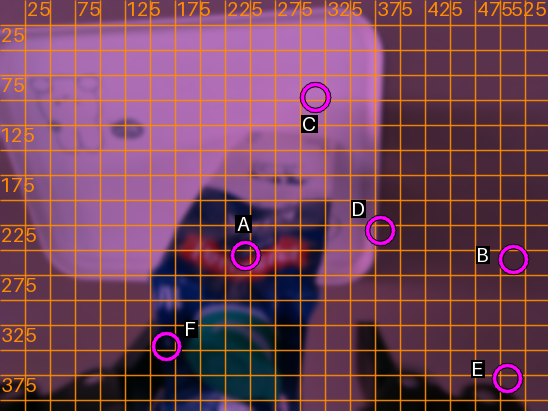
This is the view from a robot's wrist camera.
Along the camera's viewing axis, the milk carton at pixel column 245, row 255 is 14.0 centimeters out.
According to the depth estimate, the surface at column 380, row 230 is 32.1 centimeters from the camera.
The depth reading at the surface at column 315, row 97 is 28.5 centimeters.
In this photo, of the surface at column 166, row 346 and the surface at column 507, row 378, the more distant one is the surface at column 507, row 378.
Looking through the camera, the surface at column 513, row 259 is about 31.4 centimeters away.
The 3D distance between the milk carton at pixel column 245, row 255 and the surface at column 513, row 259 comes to 27.7 centimeters.
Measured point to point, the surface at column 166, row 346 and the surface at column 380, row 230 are 23.1 centimeters apart.
